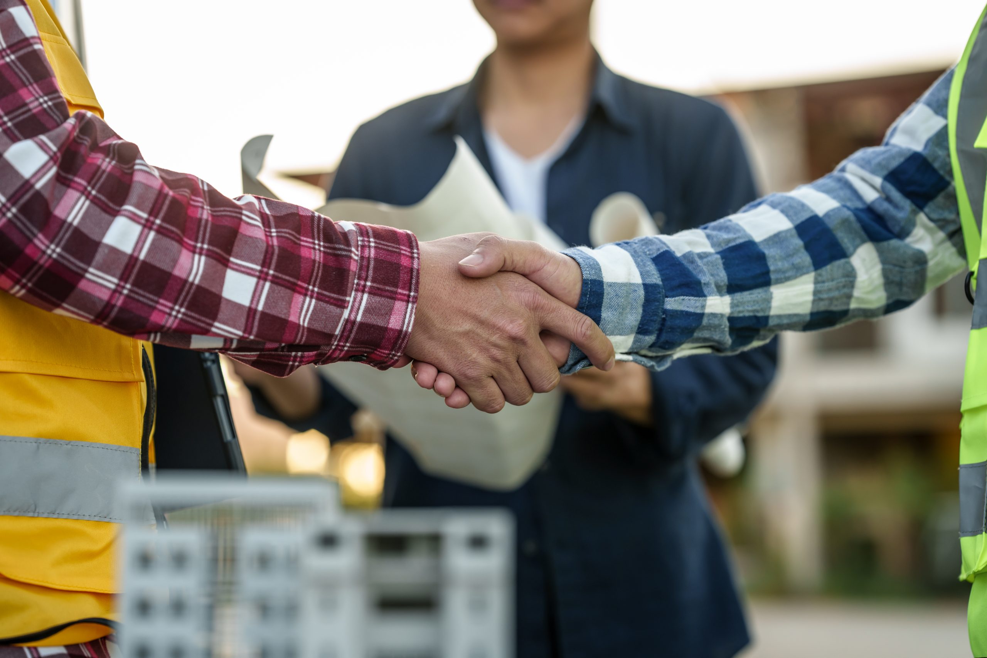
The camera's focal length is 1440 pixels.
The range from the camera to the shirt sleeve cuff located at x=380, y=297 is 42.6 in.
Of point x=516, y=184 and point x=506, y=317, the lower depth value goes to point x=506, y=317.
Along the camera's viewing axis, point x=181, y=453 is 45.9 in out.
